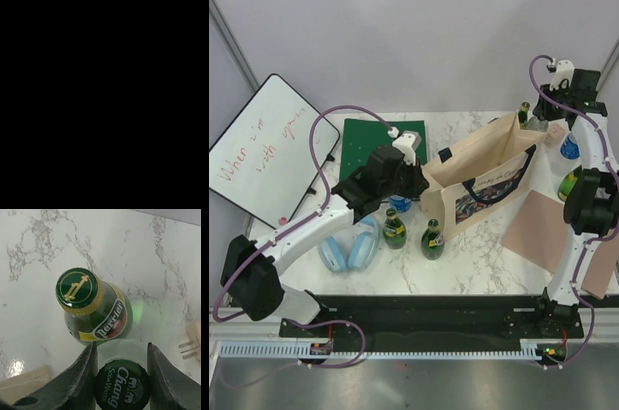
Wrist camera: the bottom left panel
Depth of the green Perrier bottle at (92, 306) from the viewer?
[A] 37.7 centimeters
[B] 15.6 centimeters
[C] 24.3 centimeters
[B] 15.6 centimeters
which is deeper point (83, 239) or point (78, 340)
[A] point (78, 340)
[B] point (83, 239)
[B] point (83, 239)
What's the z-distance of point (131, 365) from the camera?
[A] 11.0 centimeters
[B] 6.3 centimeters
[A] 11.0 centimeters
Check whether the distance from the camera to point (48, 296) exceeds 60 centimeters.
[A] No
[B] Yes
[A] No
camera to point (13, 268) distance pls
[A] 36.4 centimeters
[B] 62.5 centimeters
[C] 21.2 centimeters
[A] 36.4 centimeters
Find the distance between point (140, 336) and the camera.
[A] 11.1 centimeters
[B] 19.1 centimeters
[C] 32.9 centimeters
[C] 32.9 centimeters
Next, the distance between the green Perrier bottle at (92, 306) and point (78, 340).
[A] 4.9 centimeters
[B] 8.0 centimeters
[B] 8.0 centimeters
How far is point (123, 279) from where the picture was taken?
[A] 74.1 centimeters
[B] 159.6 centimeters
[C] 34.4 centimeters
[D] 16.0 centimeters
[C] 34.4 centimeters
